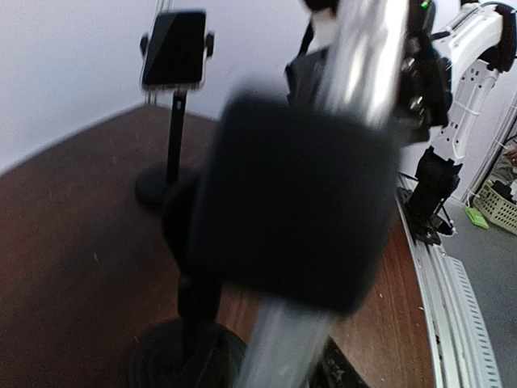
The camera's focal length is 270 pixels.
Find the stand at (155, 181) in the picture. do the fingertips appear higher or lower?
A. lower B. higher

A

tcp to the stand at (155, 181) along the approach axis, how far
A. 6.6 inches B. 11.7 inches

B

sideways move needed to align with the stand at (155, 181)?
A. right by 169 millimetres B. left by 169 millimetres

B

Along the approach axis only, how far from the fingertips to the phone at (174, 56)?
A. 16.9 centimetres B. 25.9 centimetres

B

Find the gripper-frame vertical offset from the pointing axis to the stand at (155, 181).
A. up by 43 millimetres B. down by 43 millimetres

B

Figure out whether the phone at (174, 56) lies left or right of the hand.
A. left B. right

A

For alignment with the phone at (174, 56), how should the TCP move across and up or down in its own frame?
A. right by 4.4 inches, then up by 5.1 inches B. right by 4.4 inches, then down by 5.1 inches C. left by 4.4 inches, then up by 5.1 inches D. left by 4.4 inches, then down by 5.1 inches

C

